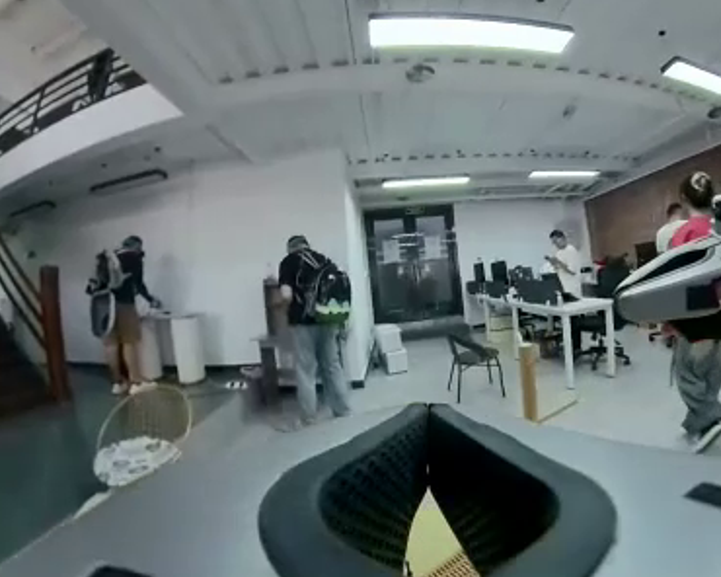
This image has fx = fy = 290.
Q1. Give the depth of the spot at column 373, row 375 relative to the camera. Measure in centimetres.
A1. 352 cm.

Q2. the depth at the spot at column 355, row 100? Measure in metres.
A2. 2.33 m.

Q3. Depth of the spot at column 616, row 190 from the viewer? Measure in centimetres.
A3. 359 cm.

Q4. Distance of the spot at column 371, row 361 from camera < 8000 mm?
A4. Yes.

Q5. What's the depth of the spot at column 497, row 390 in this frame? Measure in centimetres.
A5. 244 cm.

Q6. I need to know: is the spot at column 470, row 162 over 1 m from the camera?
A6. Yes.

